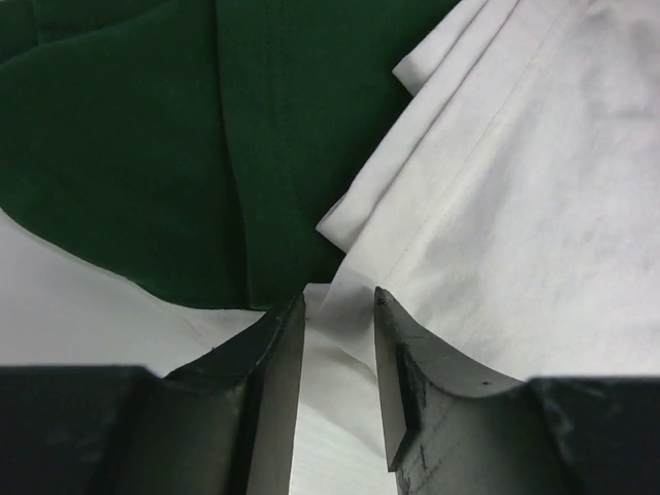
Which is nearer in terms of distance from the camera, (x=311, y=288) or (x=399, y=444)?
(x=399, y=444)

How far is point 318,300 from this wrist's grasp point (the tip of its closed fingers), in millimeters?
8

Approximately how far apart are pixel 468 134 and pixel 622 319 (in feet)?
0.339

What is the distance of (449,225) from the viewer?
0.161 m

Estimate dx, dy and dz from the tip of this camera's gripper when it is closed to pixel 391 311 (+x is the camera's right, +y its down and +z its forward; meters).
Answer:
(0.015, -0.001, -0.033)

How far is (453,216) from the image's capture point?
161 millimetres

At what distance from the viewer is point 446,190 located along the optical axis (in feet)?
0.524

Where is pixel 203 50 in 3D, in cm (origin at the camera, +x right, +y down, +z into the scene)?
(-4.9, -7.4, 14.9)

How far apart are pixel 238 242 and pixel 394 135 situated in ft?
0.236

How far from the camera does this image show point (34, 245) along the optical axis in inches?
5.77

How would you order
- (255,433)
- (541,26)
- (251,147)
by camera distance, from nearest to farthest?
(255,433) → (251,147) → (541,26)

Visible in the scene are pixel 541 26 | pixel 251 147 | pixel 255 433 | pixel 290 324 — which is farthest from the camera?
pixel 541 26

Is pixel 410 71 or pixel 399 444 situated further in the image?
pixel 410 71

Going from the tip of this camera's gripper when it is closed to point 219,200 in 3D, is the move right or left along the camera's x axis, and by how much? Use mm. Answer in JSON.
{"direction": "left", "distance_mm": 44}

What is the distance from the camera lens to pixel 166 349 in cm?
16.2

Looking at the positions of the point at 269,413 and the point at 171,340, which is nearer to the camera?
the point at 269,413

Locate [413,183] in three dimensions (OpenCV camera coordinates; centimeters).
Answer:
(2.9, -2.5, 15.3)

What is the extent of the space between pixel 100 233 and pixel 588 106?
212 millimetres

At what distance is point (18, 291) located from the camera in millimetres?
147

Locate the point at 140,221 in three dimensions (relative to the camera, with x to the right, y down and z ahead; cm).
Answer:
(-7.0, -1.0, 14.5)

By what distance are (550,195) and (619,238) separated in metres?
0.037

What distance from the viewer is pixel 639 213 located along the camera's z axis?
0.583ft

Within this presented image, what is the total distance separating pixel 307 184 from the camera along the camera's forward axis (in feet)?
0.518

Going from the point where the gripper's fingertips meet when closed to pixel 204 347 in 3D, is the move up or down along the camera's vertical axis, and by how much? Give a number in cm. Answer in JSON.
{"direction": "down", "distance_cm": 2.2}

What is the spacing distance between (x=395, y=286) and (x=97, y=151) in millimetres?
118

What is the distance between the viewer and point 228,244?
0.495 feet

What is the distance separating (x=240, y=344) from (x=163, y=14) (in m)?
0.126
